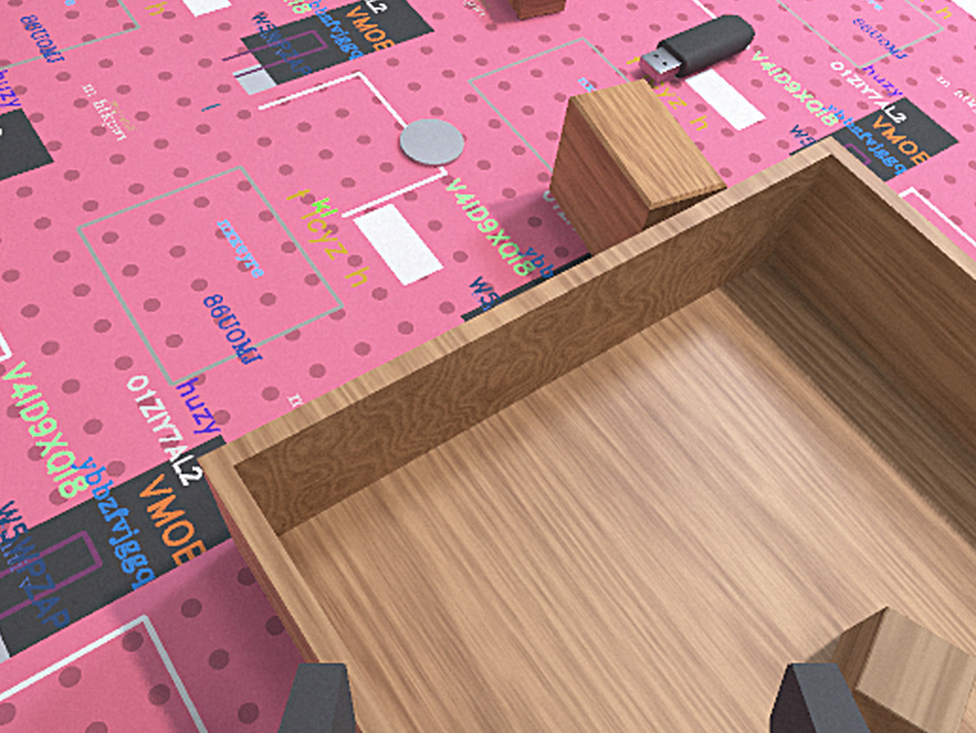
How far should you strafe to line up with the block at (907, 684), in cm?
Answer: right 8.8 cm
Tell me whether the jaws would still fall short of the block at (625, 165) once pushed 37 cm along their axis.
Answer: no
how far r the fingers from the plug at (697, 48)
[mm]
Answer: 295 mm
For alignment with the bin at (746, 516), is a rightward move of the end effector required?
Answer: yes
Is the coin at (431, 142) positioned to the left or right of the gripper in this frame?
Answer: left
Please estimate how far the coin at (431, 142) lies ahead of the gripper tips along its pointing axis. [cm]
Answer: 23.2 cm
